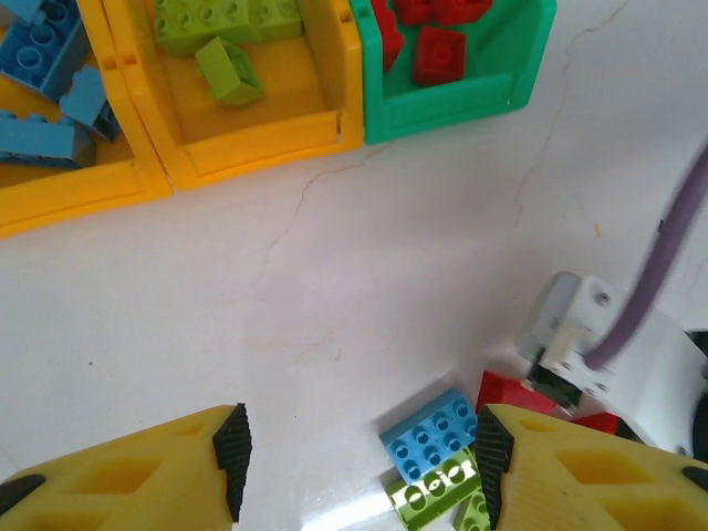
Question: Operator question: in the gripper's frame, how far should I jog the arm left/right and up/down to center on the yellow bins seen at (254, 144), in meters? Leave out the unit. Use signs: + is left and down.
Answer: +0.062, -0.025

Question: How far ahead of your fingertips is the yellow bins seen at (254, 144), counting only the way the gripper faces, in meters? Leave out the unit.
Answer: 0.192

